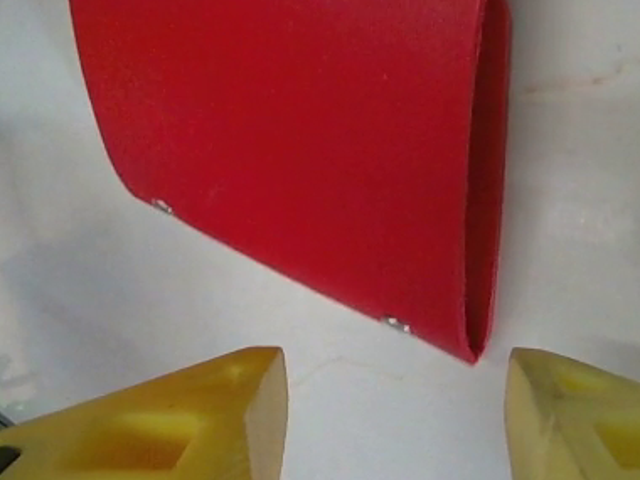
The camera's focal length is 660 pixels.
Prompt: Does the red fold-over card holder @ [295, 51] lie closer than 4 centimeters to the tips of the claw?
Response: No.

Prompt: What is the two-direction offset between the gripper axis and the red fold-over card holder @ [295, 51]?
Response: Left by 1.8 centimeters; up by 3.5 centimeters.

